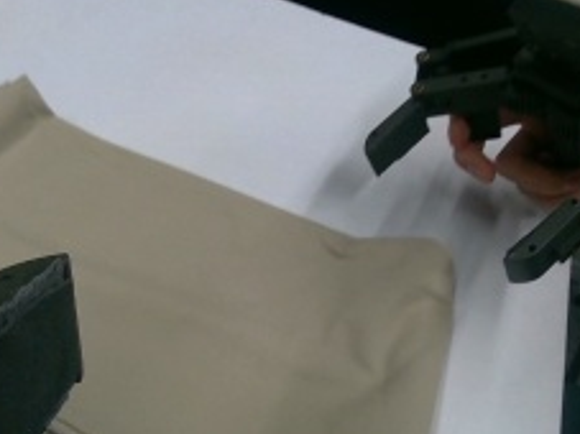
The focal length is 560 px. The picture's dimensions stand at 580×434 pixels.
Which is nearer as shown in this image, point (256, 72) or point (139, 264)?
point (139, 264)

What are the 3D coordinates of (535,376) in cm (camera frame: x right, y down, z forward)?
(11.8, 7.7, 26.2)

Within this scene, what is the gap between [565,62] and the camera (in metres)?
0.257

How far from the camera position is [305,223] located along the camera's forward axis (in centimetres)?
30.7

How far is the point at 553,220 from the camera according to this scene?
0.760ft

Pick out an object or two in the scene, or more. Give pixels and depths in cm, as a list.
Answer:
- cloth [180,287]: 25.8 cm

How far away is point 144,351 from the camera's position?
229 mm

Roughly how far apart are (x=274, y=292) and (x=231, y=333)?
3.2cm

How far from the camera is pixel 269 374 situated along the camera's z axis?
231 mm

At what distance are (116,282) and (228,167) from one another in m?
0.112

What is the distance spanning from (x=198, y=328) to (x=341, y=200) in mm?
130

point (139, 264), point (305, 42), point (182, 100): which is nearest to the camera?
point (139, 264)

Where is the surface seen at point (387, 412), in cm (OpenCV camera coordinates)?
(3.9, 7.9, 22.0)

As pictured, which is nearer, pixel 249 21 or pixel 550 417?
pixel 550 417

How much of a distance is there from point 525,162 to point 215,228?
0.170m

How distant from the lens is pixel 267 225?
30.1cm

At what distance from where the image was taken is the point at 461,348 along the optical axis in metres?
0.268

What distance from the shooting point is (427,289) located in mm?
272
